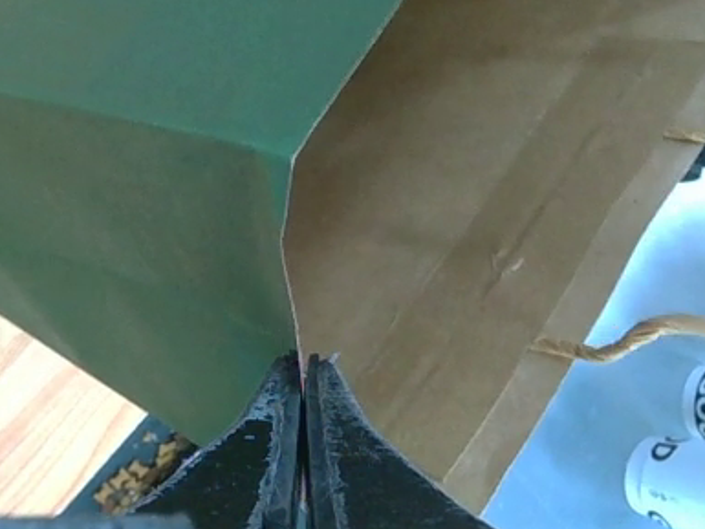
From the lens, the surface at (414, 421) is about 8.7 in away.
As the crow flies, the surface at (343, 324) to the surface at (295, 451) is 5.5 in.
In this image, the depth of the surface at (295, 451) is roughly 4.2 in.
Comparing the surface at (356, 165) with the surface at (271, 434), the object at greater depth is the surface at (356, 165).
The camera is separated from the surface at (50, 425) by 14.1 in.
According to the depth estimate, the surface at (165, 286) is 6.2 in from the camera.
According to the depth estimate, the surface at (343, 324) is 9.6 in from the camera.
